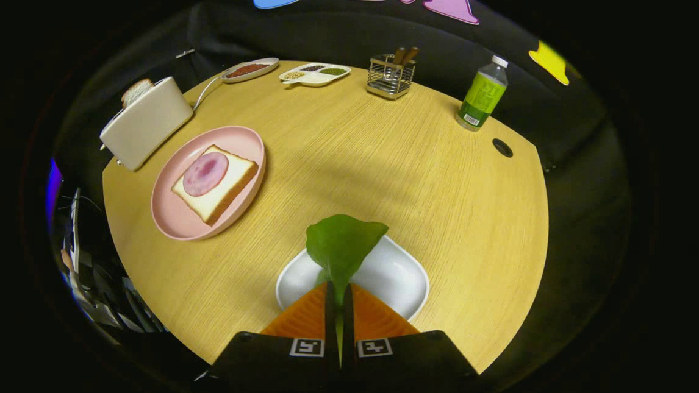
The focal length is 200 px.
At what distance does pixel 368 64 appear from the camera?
19.66 inches

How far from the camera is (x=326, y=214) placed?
23.2 centimetres

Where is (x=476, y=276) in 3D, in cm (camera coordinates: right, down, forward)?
(16.0, 11.1, 19.3)

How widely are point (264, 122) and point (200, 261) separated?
0.29 m

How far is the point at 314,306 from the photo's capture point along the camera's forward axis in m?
0.10

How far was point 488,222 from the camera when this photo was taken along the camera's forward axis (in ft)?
0.77

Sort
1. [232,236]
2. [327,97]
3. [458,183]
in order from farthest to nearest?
[327,97] → [458,183] → [232,236]

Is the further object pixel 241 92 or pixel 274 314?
pixel 241 92

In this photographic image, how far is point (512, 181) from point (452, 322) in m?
0.29

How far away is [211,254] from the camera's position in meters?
0.20

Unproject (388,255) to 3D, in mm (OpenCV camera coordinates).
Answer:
(43, 72, 204)

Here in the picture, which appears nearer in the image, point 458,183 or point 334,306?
point 334,306

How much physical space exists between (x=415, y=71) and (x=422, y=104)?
219 millimetres

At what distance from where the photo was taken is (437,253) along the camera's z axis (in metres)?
0.21

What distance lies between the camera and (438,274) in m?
0.20

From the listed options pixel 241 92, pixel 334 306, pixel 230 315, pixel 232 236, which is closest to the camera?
pixel 334 306

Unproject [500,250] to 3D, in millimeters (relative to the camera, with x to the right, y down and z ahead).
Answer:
(212, 81, 211)

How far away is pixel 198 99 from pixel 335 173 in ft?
1.74

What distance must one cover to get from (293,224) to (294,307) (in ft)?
0.44

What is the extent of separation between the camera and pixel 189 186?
215 millimetres

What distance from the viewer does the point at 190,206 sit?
0.680 ft

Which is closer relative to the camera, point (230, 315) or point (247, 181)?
point (230, 315)

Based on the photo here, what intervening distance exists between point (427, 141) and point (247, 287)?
35.7 centimetres
